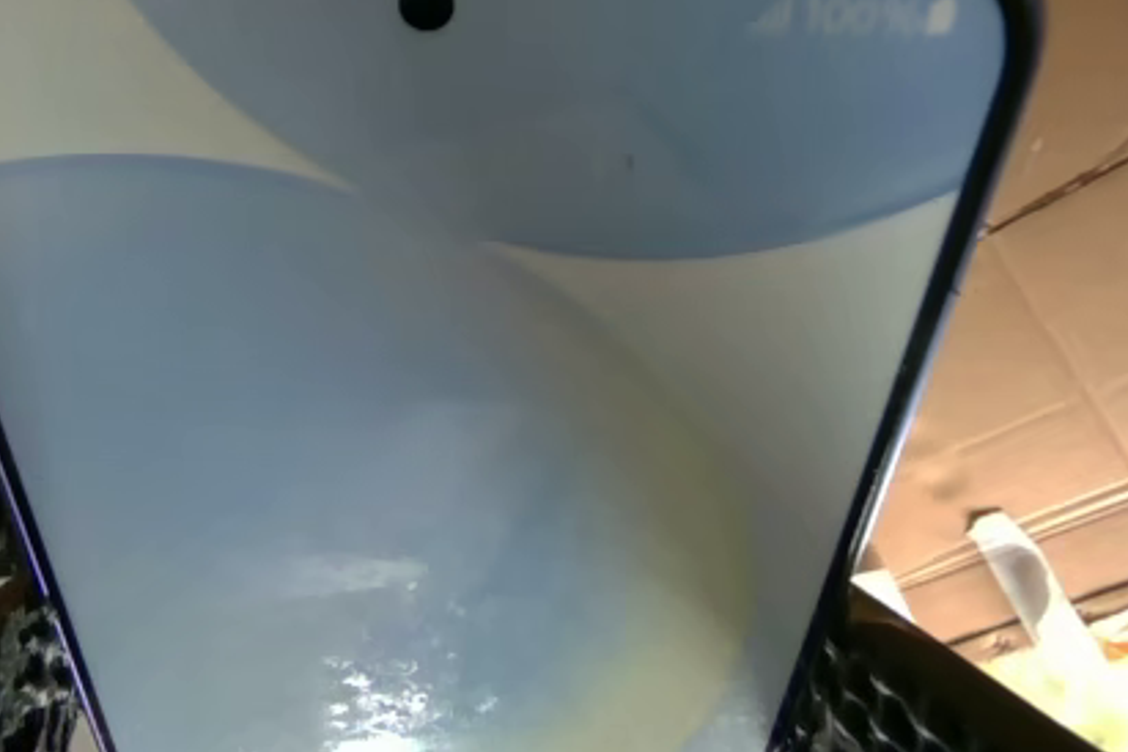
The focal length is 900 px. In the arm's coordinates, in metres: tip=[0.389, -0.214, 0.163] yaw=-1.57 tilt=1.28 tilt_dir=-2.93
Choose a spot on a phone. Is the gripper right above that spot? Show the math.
Phone: at (445, 198)
Where the gripper would land: (442, 613)
Error right in the image ≈ 0.025 m
Error up in the image ≈ 0.028 m
Image right, in the arm's axes = (cos(yaw), sin(yaw)) = (cos(-1.57), sin(-1.57)) = (0.001, -1.000)
Image up, in the arm's axes = (-sin(yaw), cos(yaw)) = (1.000, 0.001)
Move = error right × image right + error up × image up = 0.025 × (0.001, -1.000) + 0.028 × (1.000, 0.001) = (0.028, -0.025) m
Goal = tip + move = (0.389, -0.214) + (0.028, -0.025) = (0.417, -0.239) m
Distance to move = √(0.028² + (-0.025)²) = 0.038 m
Lined up (within 0.02 m)? 0.038 ≥ 0.02, so no
